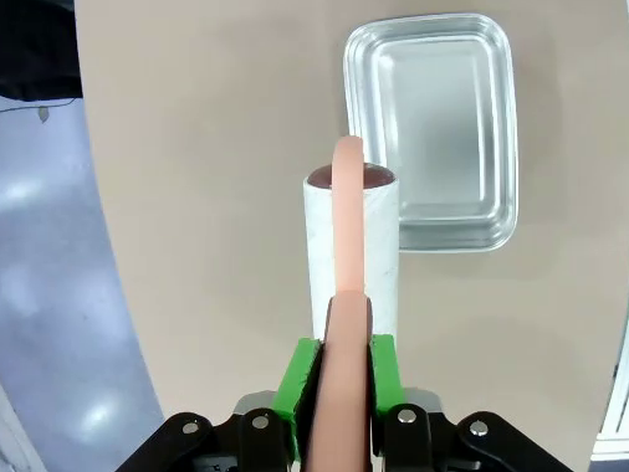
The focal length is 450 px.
What is the distance between the camera and the white roll at column 381, row 251? A rough figure will do. Say it as you would aloud.
Answer:
nineteen centimetres
Guess how far the table at column 215, row 124 is from the lens. A rough figure will do. Say it as you would aloud.
Answer:
forty-five centimetres
Estimate the camera's range to the surface at column 1, row 169. A rough figure will do. Say it as you would aloud.
Answer:
one hundred eighty-eight centimetres
